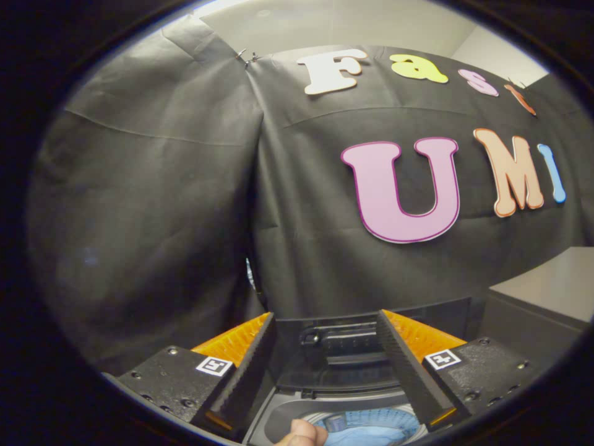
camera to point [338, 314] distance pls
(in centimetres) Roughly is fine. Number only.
49

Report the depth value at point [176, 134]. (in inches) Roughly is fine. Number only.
12

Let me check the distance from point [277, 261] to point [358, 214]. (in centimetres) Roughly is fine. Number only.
24

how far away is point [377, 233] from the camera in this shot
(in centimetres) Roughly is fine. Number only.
47

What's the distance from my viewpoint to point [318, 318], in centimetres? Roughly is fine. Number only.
25

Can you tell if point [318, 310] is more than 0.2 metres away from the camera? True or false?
True.

